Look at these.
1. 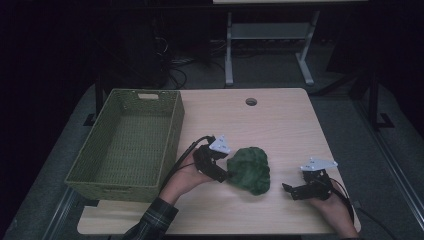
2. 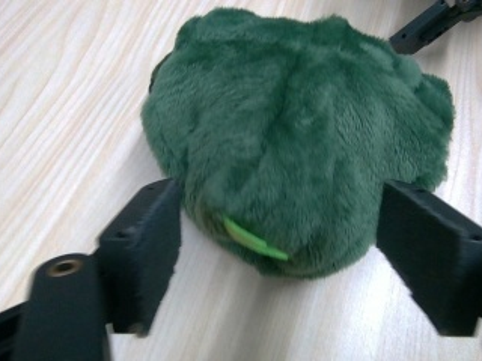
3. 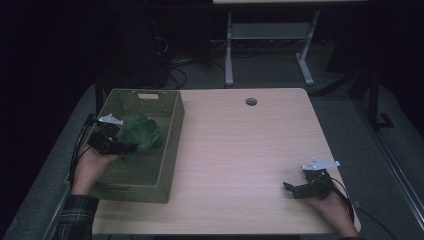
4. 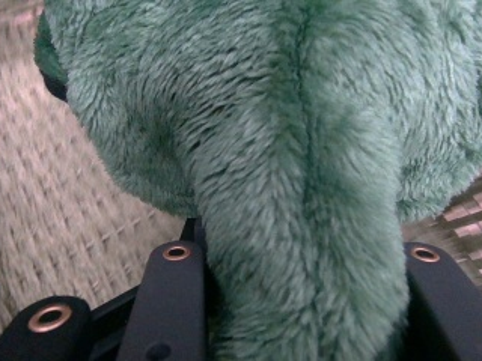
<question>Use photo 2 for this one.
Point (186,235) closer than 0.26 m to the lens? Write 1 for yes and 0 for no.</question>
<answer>1</answer>
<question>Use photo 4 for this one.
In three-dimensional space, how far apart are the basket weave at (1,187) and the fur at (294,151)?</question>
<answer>Approximately 0.220 m.</answer>
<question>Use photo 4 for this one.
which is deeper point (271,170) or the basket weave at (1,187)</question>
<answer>Farther: the basket weave at (1,187)</answer>
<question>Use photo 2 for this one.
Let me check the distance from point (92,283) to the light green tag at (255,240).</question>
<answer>Roughly 0.081 m.</answer>
